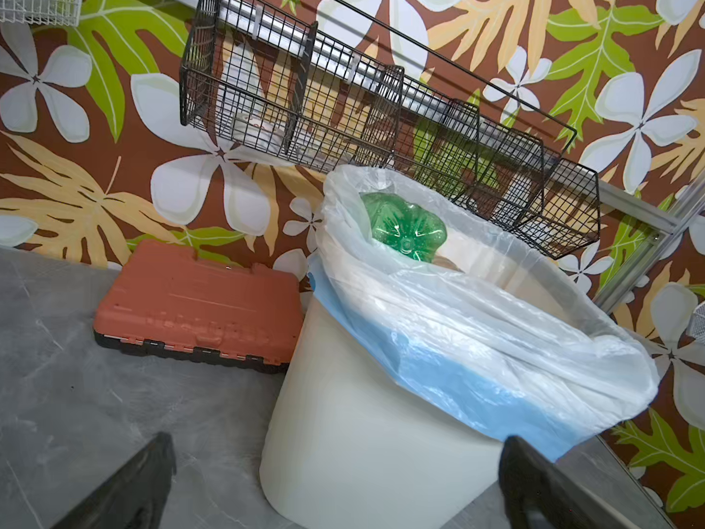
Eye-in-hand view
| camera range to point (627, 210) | 66.8 cm. |
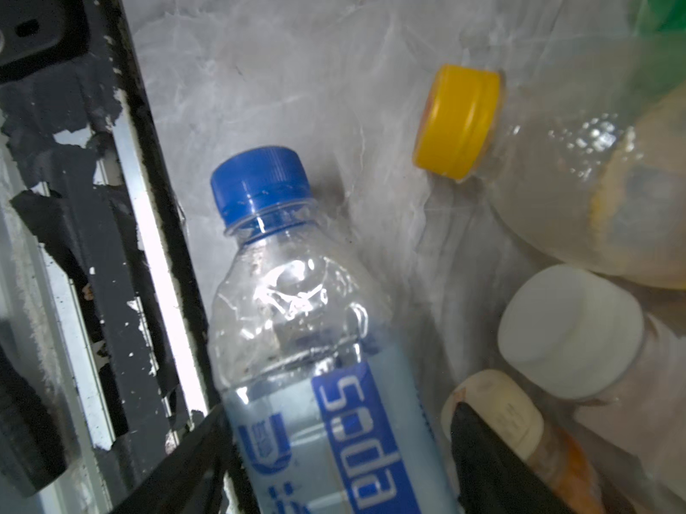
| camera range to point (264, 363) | 7.7 cm. |
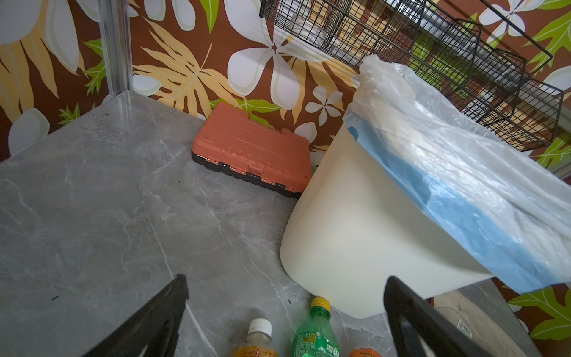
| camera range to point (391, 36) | 42.3 cm. |
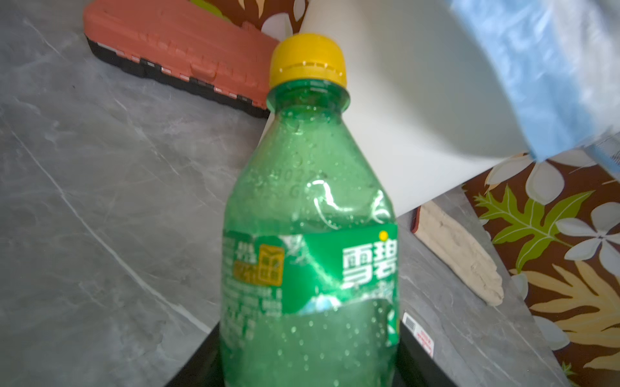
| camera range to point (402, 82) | 14.0 cm. |
